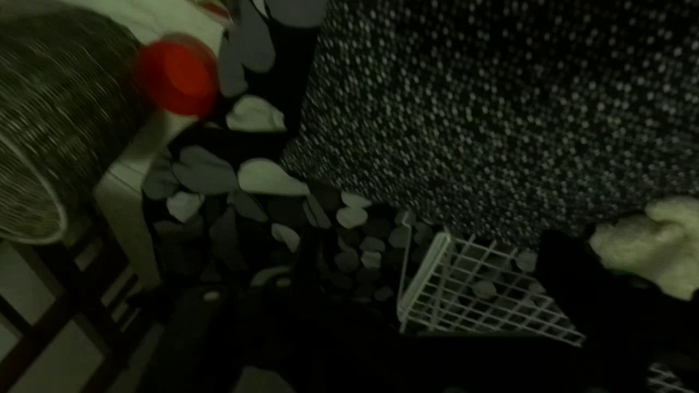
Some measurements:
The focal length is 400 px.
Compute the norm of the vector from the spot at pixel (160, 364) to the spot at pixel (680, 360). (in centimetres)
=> 13.9 cm
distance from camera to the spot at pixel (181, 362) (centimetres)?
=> 8.3 cm
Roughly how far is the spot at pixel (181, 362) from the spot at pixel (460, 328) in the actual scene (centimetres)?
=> 57.7 cm
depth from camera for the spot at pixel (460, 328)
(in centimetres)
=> 60.1 cm
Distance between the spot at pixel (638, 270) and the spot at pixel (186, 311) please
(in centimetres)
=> 42.2 cm
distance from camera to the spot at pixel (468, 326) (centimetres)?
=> 59.4 cm
